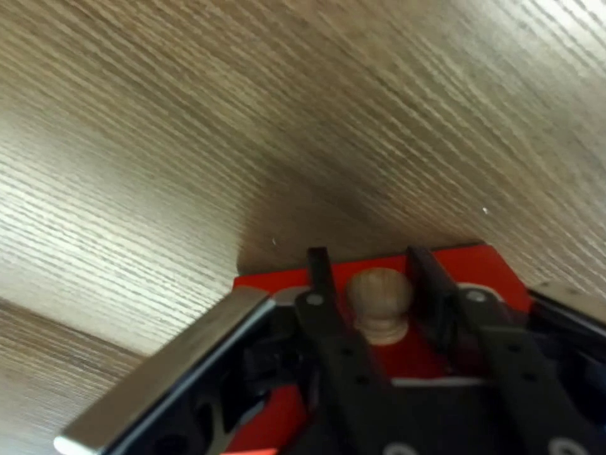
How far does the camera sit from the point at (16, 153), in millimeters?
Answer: roughly 179 mm
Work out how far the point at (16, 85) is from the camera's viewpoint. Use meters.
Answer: roughly 0.165 m
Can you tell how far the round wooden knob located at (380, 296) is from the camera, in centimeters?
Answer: roughly 16.0 cm
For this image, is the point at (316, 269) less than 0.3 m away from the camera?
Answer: yes
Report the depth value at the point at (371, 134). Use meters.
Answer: roughly 0.179 m
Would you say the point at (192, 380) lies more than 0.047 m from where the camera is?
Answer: yes
